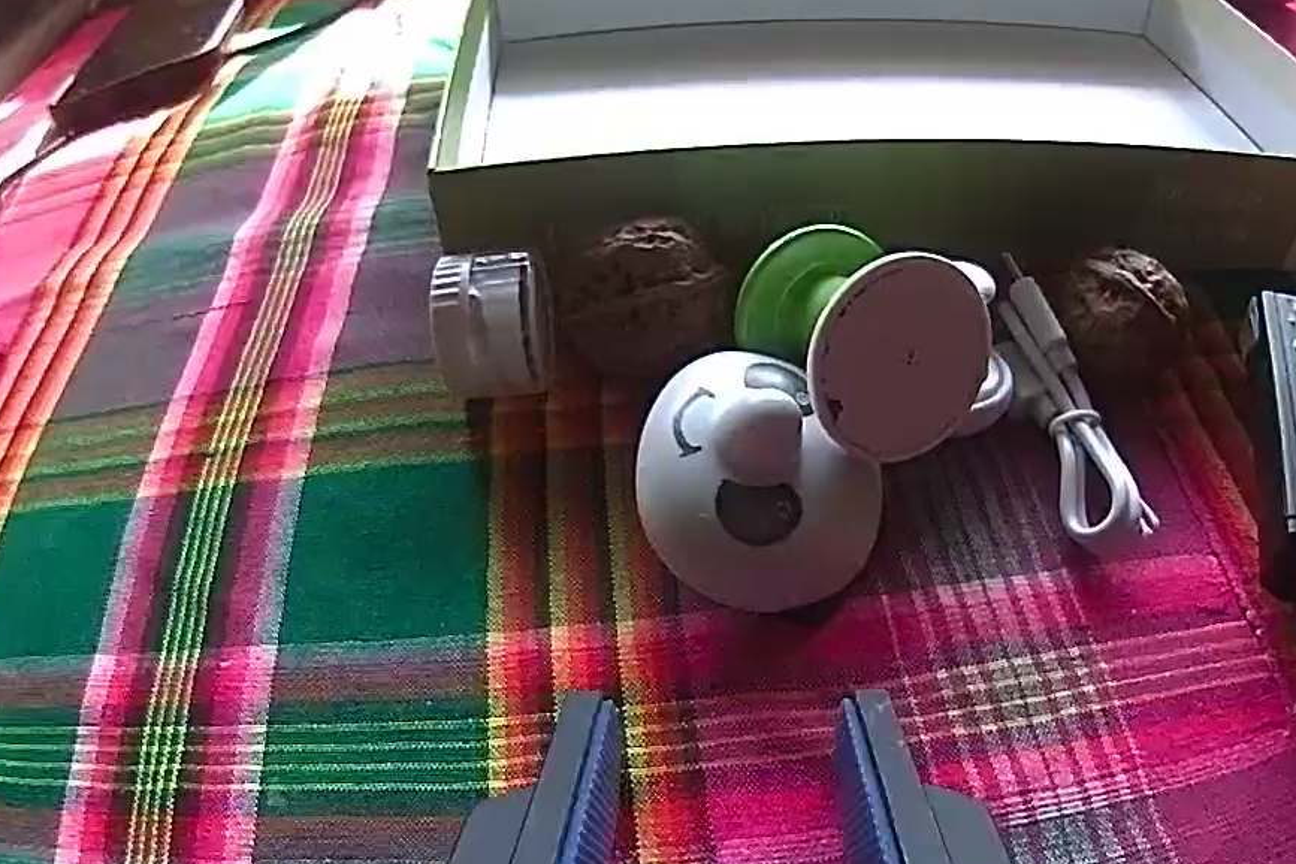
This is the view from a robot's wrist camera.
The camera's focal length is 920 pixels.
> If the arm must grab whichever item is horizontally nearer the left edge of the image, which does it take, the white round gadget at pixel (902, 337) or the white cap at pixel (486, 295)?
The white cap.
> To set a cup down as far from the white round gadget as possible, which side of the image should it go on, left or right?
Left.
